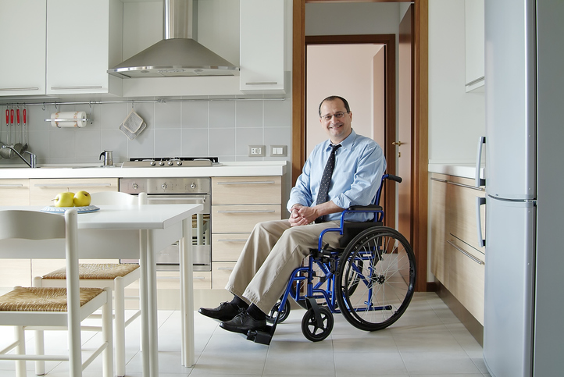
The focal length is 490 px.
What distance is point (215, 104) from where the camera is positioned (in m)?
3.48

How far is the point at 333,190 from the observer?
269cm

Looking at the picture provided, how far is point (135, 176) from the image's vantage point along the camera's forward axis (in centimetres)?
293

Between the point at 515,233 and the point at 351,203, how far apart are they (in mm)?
951

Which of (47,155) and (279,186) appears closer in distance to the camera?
(279,186)

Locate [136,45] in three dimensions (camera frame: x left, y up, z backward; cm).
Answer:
(104, 102, -350)

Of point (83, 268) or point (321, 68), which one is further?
point (321, 68)

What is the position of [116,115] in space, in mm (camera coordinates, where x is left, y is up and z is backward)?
(1191, 529, -3541)

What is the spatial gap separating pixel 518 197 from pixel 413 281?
105 centimetres

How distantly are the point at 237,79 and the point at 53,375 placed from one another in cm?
212

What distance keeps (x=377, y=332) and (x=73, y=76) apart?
8.13ft

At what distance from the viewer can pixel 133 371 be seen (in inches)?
82.6

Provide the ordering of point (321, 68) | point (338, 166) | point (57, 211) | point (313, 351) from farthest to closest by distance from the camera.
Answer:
point (321, 68) → point (338, 166) → point (313, 351) → point (57, 211)

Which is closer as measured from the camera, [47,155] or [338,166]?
[338,166]

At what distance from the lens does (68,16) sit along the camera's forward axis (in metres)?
3.21

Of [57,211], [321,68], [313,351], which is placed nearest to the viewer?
[57,211]

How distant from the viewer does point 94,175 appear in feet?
9.67

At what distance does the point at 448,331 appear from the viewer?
8.36 feet

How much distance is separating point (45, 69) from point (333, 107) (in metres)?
1.95

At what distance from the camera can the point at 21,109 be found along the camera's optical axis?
11.9 ft

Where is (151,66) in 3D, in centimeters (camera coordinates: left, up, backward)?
(81, 76, -306)

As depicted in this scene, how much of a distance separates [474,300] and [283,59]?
1.80 metres

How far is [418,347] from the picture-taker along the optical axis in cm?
234
